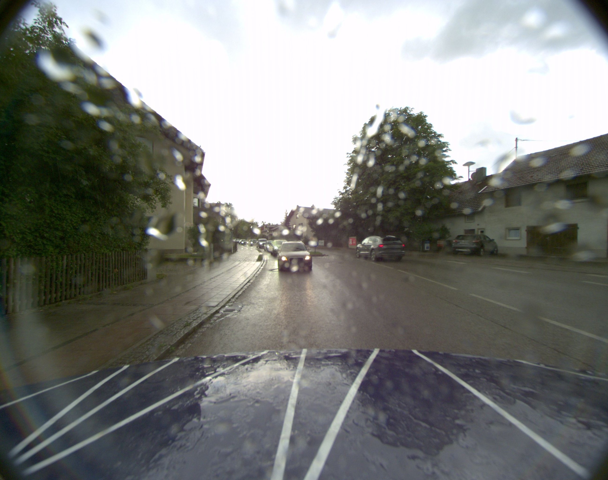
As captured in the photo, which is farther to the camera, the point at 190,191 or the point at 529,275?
the point at 190,191

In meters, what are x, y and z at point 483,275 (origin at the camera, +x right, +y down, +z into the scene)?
(7.13, 1.33, 8.54)

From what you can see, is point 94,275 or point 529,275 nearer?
point 94,275

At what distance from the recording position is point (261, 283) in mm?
8249

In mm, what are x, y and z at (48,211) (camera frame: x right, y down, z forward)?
(-5166, -623, 4299)

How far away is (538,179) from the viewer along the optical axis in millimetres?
15348

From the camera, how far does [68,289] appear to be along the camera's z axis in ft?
15.5

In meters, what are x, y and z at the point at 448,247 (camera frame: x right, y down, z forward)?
(13.53, 0.49, 20.17)

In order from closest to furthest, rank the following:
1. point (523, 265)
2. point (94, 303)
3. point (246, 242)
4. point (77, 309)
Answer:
point (77, 309) → point (94, 303) → point (523, 265) → point (246, 242)

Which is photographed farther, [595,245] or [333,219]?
[333,219]

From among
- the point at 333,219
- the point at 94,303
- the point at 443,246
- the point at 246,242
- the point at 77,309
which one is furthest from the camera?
the point at 246,242

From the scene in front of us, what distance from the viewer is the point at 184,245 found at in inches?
679

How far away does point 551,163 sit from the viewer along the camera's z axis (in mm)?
16618

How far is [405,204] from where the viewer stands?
19045 millimetres

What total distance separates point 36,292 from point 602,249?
2498 centimetres

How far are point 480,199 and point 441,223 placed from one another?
3.72m

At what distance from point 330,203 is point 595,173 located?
18.5 metres

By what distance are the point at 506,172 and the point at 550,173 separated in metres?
4.17

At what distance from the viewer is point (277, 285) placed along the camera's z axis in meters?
7.84

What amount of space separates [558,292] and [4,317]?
40.4ft

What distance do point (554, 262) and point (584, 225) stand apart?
15.6ft

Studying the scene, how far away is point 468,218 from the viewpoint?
20014 mm

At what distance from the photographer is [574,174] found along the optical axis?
13.8 meters
